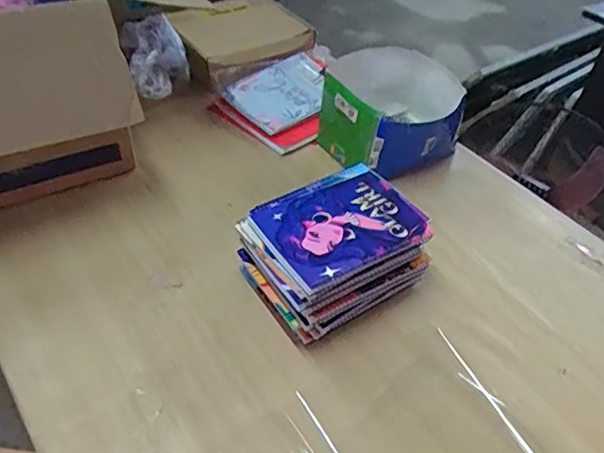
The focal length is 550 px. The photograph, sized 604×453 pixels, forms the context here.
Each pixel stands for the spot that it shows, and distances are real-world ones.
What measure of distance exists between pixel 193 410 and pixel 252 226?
0.239 meters

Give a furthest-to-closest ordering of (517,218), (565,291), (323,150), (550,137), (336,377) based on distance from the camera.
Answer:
(550,137) > (323,150) > (517,218) > (565,291) > (336,377)

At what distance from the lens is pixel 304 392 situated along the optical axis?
2.230 ft

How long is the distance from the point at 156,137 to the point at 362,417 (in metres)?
0.642

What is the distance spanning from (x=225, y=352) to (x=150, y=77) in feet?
2.074

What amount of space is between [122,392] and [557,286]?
63.0 cm

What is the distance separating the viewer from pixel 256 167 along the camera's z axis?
3.433ft

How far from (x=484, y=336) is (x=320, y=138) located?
51.8cm

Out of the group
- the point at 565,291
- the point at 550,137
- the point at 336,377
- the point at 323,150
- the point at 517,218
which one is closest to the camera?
the point at 336,377

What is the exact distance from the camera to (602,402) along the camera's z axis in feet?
2.250

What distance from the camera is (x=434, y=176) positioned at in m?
1.051

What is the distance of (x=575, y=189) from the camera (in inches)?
45.86

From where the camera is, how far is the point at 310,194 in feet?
2.550

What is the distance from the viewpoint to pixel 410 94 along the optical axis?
1.129 meters

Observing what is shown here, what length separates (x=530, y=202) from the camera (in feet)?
3.236

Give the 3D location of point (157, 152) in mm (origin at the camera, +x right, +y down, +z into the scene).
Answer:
(-265, -136, 1034)

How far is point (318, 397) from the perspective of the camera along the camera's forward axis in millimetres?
679

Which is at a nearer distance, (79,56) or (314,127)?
(79,56)

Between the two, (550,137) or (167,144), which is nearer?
(167,144)

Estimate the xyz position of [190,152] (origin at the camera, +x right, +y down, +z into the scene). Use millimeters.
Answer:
(-210, -140, 1060)

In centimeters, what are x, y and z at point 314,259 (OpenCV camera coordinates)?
(1.6, 4.1, 68.2)

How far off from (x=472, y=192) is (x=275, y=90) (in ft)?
1.554

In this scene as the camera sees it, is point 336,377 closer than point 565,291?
Yes
